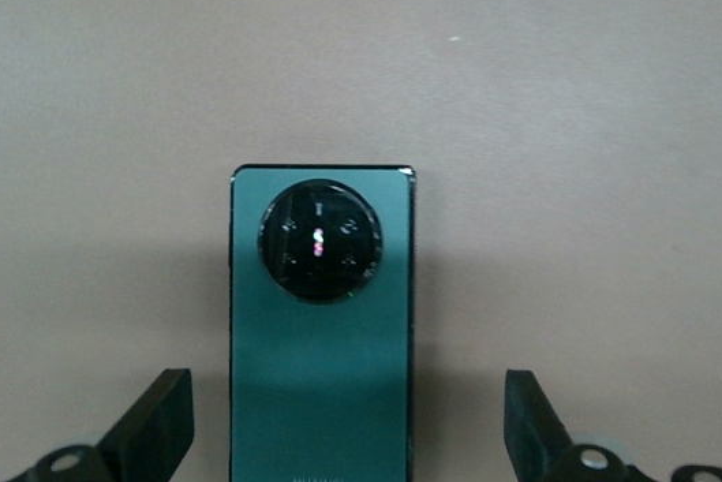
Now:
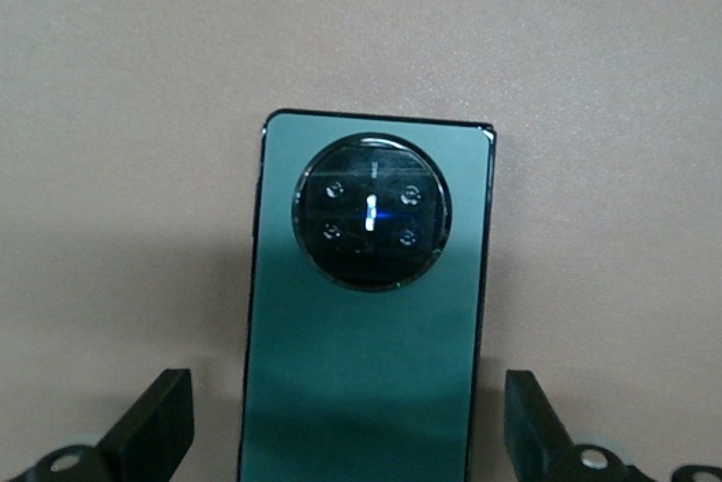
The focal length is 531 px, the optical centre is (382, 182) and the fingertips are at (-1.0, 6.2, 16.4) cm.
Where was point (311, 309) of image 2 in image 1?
[278, 319]
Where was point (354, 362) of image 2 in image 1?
[314, 359]
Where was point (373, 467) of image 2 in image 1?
[335, 442]
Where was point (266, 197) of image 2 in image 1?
[237, 234]
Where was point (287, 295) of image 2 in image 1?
[258, 309]
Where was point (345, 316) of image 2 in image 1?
[305, 323]
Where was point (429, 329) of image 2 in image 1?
[370, 330]
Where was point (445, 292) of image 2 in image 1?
[381, 301]
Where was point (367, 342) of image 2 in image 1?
[323, 343]
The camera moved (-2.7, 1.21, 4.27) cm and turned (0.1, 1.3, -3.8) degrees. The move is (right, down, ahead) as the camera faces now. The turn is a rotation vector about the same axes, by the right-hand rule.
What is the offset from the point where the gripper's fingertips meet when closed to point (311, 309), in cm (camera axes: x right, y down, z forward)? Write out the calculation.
Same point in image 1: (278, 319)
Lens distortion: small
Without the rotation = (278, 319) rotated by (-0.1, -1.3, 3.8) degrees = (256, 313)
Shift in x = 256 - 311 = -55 px
Pixels from centre = 256 - 382 = -126 px
Depth = (focal length * move right - pixels from centre * move ahead) / shift = (531 * (-2.7) - (-126) * 4.27) / (-55) = (-1433.7 - (-538.02)) / (-55) = -895.68 / (-55) = 16.3 cm
Right of the camera = (x - centre x) * depth / focal length = (311 - 382) * 16.3 / 531 = -2.2 cm
Down from the camera = (y - centre y) * depth / focal length = (309 - 182) * 16.3 / 531 = 3.9 cm
From the fingertips = (right, down, depth) - fingertips = (-2.2, 3.9, 16.3) - (-1.0, 6.2, 16.4) = (-1.2, -2.3, -0.1) cm
Would the fingertips close on that exact spot? no
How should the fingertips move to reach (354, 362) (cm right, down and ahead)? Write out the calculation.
Same point in image 1: (314, 359)
Lens distortion: small
Without the rotation = (314, 359) rotated by (-0.1, -1.3, 3.8) degrees = (290, 355)
Shift in x = 290 - 354 = -64 px
Pixels from centre = 290 - 382 = -92 px
Depth = (focal length * move right - pixels from centre * move ahead) / shift = (531 * (-2.7) - (-92) * 4.27) / (-64) = (-1433.7 - (-392.84)) / (-64) = -1040.86 / (-64) = 16.3 cm
Right of the camera = (x - centre x) * depth / focal length = (354 - 382) * 16.3 / 531 = -0.9 cm
Down from the camera = (y - centre y) * depth / focal length = (362 - 182) * 16.3 / 531 = 5.5 cm
From the fingertips = (right, down, depth) - fingertips = (-0.9, 5.5, 16.3) - (-1.0, 6.2, 16.4) = (0.1, -0.7, -0.1) cm
Would the fingertips close on that exact spot? yes
